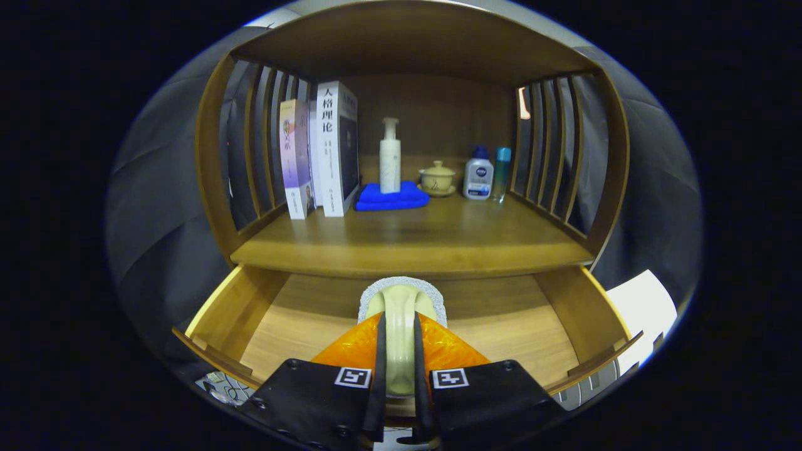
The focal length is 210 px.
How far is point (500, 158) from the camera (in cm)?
37.9
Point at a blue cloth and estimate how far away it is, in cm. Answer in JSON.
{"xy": [391, 196], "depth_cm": 35.7}
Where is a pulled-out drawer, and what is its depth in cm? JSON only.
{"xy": [502, 332], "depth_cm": 22.9}
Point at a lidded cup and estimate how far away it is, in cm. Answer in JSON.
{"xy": [438, 178], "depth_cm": 39.9}
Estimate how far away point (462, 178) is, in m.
0.49
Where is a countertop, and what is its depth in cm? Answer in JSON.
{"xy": [432, 241], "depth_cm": 26.1}
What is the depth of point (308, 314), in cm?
25.9
